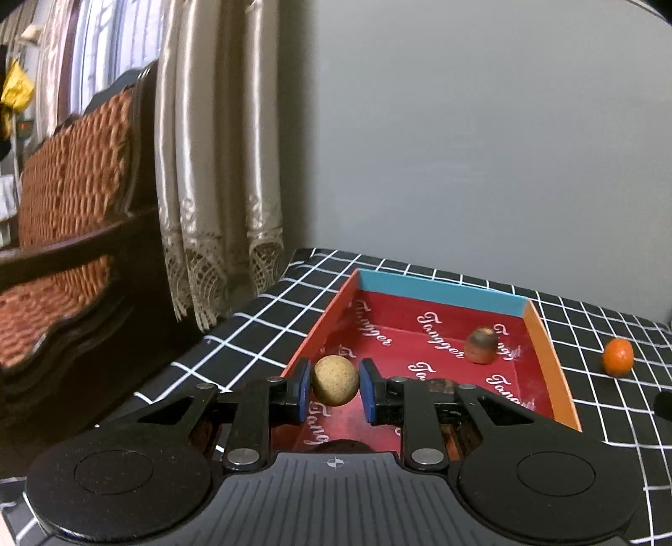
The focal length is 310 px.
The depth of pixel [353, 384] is 0.13 metres.
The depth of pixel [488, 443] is 0.06 metres.
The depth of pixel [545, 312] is 0.33 metres.
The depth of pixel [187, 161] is 0.40 metres.
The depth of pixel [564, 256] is 0.38 metres.
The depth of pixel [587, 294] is 0.37 metres.
